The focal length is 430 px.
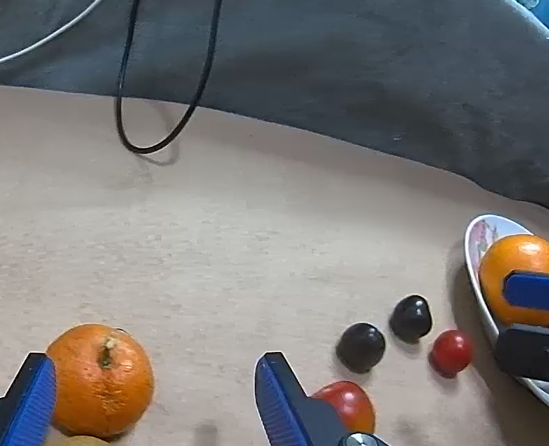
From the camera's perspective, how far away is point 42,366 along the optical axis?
9.3 cm

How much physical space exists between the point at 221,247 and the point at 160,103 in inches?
5.27

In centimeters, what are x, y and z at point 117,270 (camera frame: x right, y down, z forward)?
(-7.1, 2.1, 18.4)

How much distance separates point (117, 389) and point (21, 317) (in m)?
0.059

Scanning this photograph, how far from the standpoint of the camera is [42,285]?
0.162 m

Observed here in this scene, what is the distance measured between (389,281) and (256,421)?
13.2 cm

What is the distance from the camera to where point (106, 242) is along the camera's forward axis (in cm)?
19.2

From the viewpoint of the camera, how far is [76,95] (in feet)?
0.879

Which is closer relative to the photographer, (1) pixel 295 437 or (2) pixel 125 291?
(1) pixel 295 437

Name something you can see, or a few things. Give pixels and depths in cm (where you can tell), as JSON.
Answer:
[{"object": "black cable", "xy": [143, 150]}, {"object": "red tomato", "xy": [348, 405]}, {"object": "mandarin", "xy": [100, 380], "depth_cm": 12.2}]

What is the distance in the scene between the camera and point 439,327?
0.826ft

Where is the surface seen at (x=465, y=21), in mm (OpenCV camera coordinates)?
(166, -161, 301)

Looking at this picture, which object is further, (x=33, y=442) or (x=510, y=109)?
(x=510, y=109)

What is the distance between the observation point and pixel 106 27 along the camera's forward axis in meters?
0.251

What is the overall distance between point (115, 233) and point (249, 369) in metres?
0.091

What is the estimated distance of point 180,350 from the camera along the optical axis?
0.171m

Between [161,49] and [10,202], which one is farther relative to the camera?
[161,49]

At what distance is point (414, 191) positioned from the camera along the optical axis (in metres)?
0.357
